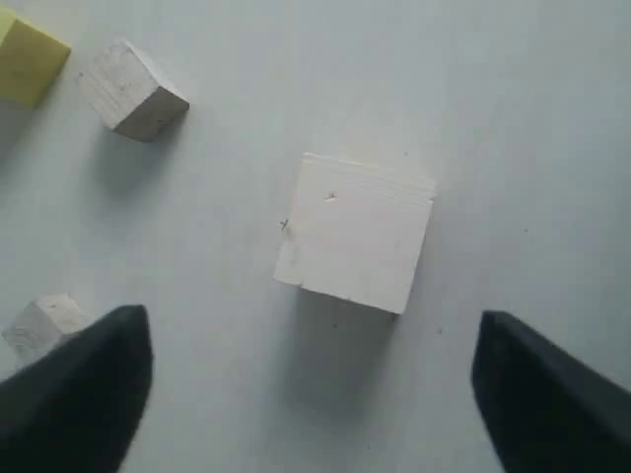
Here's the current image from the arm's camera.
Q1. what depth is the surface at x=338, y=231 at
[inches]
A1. 11.1 in

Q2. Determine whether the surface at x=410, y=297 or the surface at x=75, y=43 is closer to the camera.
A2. the surface at x=410, y=297

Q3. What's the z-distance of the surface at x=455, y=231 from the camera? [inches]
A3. 13.6 in

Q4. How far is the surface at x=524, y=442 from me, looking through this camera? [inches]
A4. 3.8 in

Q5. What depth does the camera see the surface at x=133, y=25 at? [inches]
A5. 15.8 in

